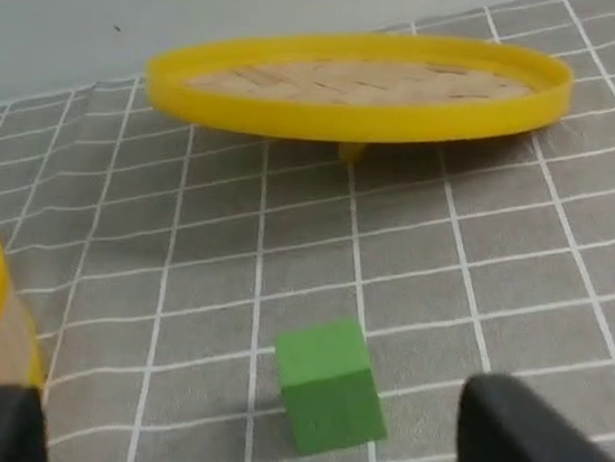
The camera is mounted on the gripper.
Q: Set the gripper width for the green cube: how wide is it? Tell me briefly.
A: 1.3 inches, roughly.
